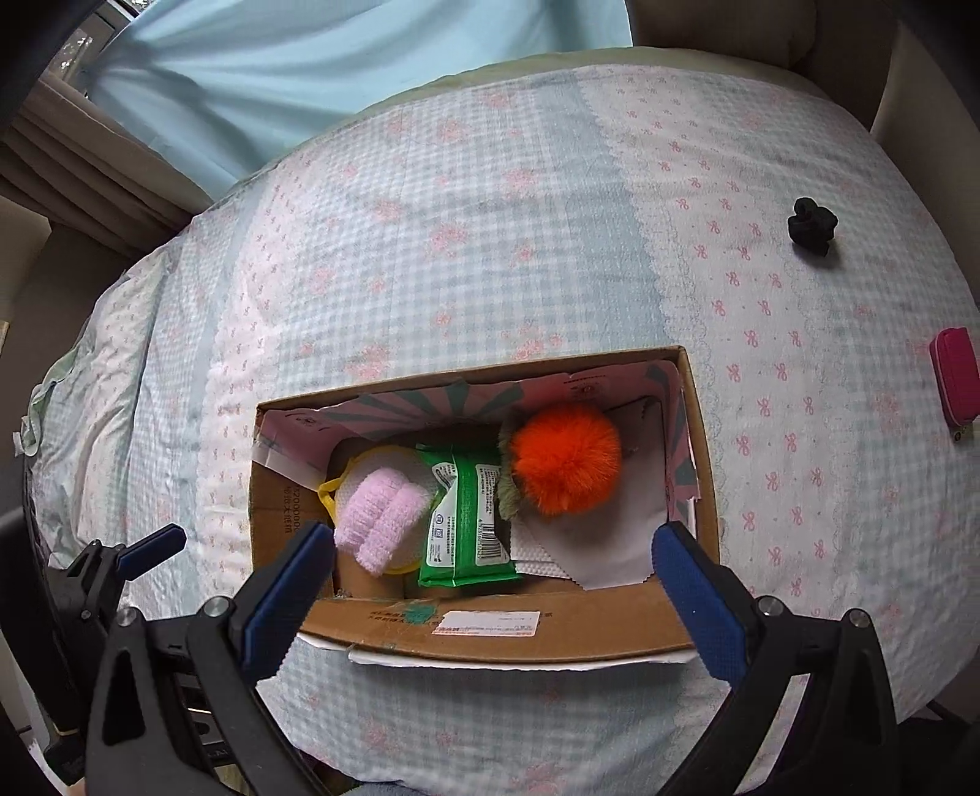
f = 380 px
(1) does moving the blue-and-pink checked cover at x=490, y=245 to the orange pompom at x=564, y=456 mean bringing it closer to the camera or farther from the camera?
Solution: closer
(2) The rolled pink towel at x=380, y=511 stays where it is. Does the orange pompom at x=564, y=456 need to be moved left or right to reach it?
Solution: left
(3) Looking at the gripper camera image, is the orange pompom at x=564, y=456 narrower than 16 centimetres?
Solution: yes
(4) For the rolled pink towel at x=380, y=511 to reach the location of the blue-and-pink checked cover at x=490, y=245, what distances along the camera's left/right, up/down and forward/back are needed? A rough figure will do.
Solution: right by 8 centimetres; up by 24 centimetres; forward by 9 centimetres
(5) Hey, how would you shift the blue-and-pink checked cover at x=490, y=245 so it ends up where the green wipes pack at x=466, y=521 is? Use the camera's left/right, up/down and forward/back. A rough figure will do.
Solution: left by 2 centimetres; down by 25 centimetres; back by 9 centimetres
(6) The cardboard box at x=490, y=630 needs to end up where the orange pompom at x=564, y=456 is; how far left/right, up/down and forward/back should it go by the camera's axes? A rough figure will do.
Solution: right by 5 centimetres; up by 11 centimetres; forward by 1 centimetre
